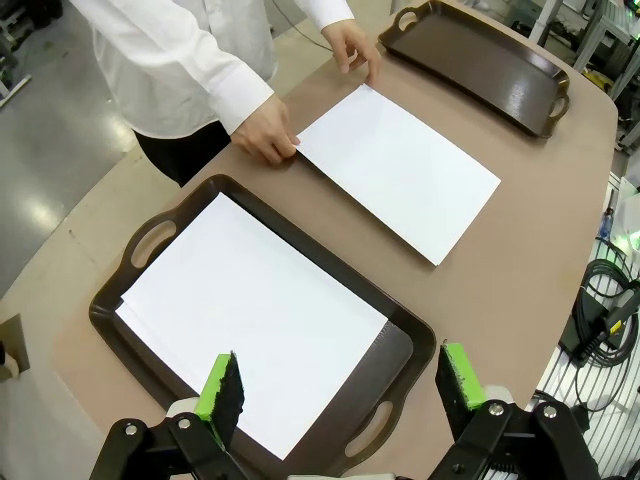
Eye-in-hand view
Input: How far does the camera sit from the point at <434, 122>? A rough figure will do. Answer in a sentence.
Output: Relative to the camera, the point at <434, 122> sits at a depth of 58 centimeters.
Input: Looking at this photo, what's the depth of the point at <289, 456>? A rough figure will do. Answer in a sentence.
Output: The z-distance from the camera to the point at <289, 456> is 39 centimeters.
Input: Taking depth into account, what's the distance between the point at <434, 122> and the point at <183, 123>? A rough figure will do. Answer in a sentence.
Output: Measured in 3D, the distance from the point at <434, 122> to the point at <183, 123> is 45 centimeters.
